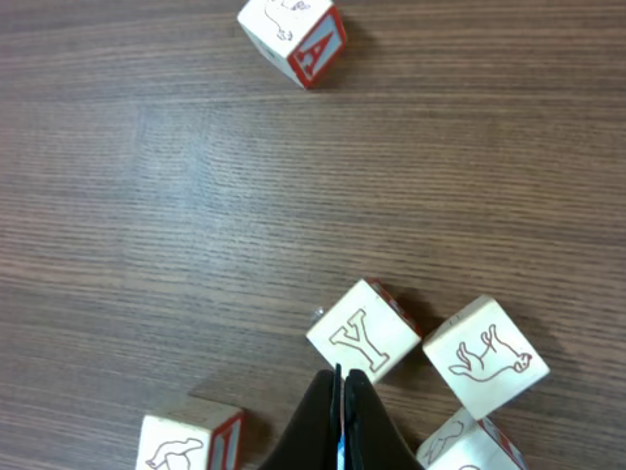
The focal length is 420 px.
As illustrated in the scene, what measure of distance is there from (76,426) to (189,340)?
76 mm

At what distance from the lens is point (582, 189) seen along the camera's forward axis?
0.162m

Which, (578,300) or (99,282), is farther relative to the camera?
(99,282)

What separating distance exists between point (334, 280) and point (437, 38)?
4.60 inches

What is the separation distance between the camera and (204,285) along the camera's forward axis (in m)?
0.205

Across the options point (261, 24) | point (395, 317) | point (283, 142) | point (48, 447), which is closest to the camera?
point (395, 317)

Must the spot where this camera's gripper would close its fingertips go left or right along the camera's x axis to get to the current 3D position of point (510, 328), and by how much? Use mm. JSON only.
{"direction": "right", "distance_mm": 60}

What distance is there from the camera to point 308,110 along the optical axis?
198 millimetres

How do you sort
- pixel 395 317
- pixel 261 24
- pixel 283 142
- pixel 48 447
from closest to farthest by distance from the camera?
pixel 395 317 → pixel 261 24 → pixel 283 142 → pixel 48 447

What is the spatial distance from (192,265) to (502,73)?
0.542 ft

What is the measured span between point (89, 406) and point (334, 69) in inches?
7.99

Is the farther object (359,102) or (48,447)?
(48,447)

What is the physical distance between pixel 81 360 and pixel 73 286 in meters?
0.038

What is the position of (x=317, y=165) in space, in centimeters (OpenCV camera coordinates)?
(0.2, -3.2, 19.4)

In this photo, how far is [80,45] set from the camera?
0.786ft

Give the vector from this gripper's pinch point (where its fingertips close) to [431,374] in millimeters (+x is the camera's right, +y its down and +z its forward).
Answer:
(43, 23, 77)

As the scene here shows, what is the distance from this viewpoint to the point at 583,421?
0.154 meters

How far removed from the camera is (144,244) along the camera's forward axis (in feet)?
0.709

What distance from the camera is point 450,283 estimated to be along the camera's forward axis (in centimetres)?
17.3

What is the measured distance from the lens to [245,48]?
0.691 ft

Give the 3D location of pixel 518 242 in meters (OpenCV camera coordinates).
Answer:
(0.084, 0.003, 0.167)

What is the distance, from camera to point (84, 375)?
218 millimetres

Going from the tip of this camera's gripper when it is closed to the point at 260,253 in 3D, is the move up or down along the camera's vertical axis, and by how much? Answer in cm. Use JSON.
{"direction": "up", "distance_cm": 2.6}

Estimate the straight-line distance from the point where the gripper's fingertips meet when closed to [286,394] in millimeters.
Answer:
102

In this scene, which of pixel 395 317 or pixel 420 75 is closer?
pixel 395 317

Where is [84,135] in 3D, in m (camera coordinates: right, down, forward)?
(-0.122, -0.053, 0.233)

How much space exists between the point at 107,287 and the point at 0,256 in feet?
0.234
